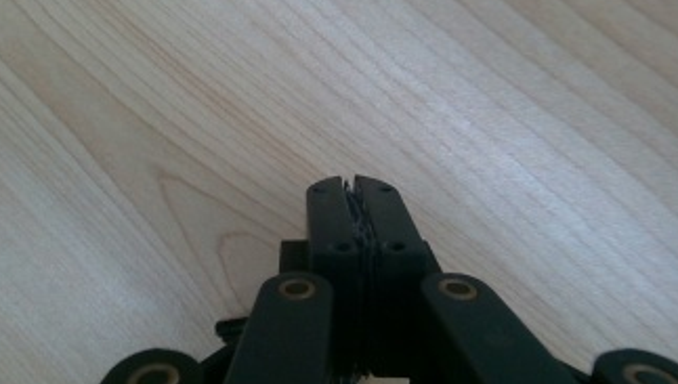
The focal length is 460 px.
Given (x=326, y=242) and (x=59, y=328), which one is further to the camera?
(x=59, y=328)

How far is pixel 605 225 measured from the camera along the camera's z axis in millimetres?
135

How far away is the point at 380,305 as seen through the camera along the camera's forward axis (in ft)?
0.270

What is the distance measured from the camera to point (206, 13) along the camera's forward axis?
14.5 cm

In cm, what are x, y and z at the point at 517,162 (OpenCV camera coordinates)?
(5.2, -0.9, 13.7)

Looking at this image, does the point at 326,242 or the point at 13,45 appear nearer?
the point at 326,242

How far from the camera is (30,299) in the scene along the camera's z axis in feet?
0.471

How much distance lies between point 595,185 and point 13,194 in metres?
0.183

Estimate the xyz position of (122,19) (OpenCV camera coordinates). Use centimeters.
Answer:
(-7.2, -5.7, 14.6)

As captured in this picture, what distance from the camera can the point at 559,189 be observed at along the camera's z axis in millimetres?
136

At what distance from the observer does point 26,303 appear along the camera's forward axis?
5.65 inches

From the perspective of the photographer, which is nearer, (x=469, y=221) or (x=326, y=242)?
(x=326, y=242)

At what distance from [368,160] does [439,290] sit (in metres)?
0.071

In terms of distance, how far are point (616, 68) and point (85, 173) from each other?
16.7cm

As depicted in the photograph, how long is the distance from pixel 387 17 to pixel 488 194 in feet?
0.202

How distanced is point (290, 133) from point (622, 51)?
0.328ft

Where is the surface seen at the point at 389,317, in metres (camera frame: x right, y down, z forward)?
(0.009, 0.023, 0.083)

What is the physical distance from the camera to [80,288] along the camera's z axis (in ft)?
0.468

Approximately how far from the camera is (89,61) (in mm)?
146

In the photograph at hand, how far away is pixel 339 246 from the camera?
84mm
